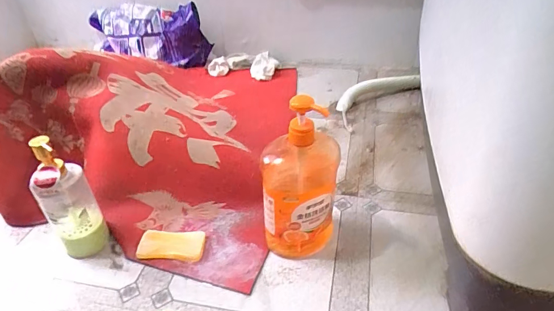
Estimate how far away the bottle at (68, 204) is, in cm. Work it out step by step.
Edge pixels: (32, 137), (97, 253)
Physical span ≈ 20.7 cm
Apparent span = √((97 - 32)² + (253 - 137)²) = 133 px
Focal length ≈ 390 px
Distance from the camera = focal length · physical span / apparent span = 390 · 20.7 / 133 = 60.7 cm
